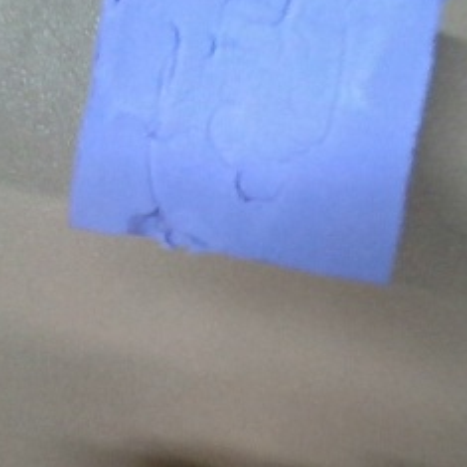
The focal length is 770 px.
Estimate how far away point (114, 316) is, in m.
0.209
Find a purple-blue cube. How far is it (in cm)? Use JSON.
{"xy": [261, 76], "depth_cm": 13.9}
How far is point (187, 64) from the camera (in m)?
0.139
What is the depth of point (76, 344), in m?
0.211
